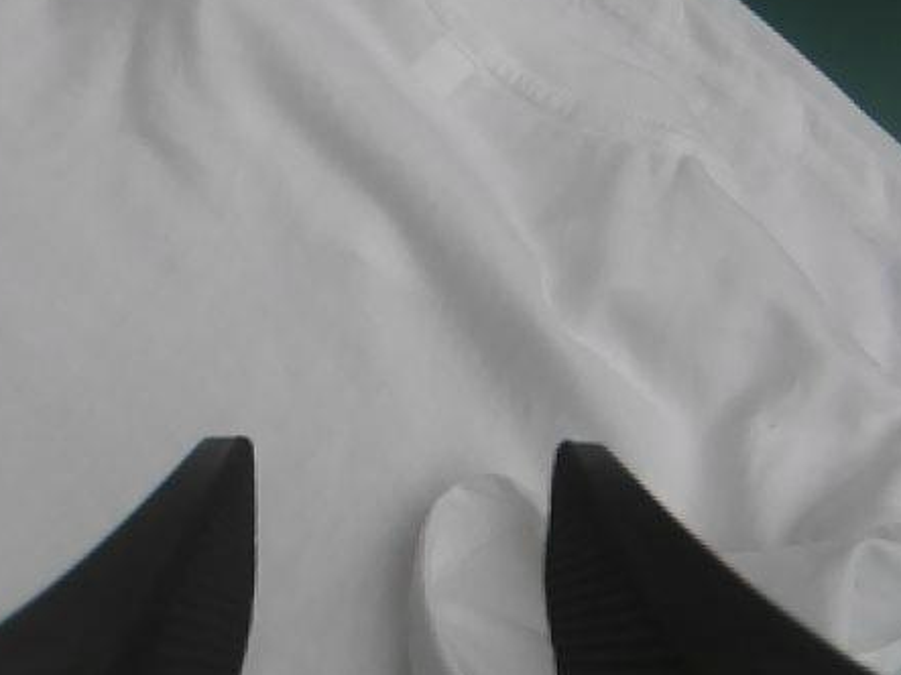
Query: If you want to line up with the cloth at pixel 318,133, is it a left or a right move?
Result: left
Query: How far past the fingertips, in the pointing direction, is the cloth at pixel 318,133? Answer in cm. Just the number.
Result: 19.7
